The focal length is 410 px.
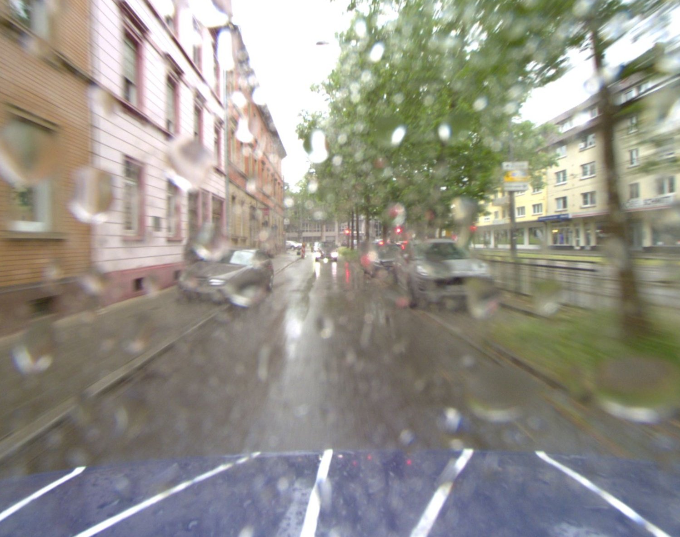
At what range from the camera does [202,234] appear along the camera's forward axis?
1619 cm

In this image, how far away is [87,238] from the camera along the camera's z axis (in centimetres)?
813

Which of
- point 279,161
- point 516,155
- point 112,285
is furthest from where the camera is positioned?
point 279,161

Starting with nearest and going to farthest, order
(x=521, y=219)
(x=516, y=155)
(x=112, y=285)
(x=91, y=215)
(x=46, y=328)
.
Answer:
(x=46, y=328) → (x=91, y=215) → (x=112, y=285) → (x=516, y=155) → (x=521, y=219)

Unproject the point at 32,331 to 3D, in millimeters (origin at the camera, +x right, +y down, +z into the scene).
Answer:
(-4951, 997, 6573)

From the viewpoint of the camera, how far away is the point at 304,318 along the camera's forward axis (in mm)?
9073

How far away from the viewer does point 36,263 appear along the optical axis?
22.1 ft

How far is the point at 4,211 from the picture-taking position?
6.00m

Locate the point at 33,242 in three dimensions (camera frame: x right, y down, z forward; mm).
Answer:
(-4997, -425, 6577)

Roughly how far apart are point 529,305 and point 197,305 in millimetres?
7681

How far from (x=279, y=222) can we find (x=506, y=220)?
30179mm

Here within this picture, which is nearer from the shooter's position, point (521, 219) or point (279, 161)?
point (279, 161)

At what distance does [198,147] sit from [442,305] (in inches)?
475

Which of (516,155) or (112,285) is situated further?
(516,155)

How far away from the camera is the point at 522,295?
1017 centimetres

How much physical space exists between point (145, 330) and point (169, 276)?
5247 millimetres

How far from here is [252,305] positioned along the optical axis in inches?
424

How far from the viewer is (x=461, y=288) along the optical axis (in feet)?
28.3

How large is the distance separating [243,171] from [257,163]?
563cm

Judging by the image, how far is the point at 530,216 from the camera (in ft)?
166

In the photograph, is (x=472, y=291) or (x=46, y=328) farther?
(x=472, y=291)

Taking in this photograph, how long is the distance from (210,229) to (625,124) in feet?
50.2

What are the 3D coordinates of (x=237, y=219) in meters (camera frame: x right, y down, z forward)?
(-5.75, -2.74, 22.69)
